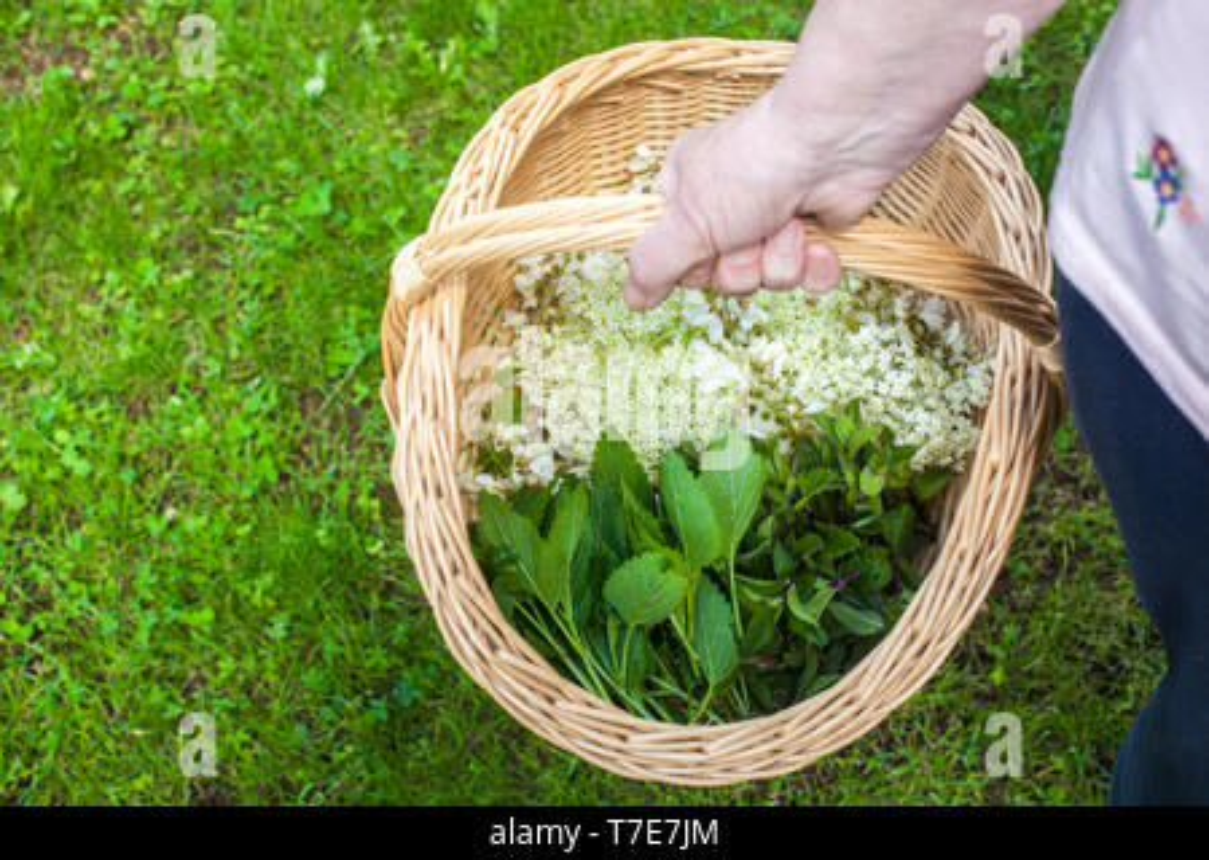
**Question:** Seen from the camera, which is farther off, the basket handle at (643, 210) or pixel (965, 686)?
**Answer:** pixel (965, 686)

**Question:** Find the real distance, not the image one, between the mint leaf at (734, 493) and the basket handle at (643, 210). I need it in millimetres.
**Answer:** 190

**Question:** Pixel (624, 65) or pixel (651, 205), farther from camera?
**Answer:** pixel (624, 65)

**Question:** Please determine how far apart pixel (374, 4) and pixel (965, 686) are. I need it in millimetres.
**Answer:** 740

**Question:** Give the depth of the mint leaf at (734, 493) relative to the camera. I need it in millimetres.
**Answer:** 907

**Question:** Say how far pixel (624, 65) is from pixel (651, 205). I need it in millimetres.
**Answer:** 232

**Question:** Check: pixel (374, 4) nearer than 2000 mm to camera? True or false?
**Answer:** true

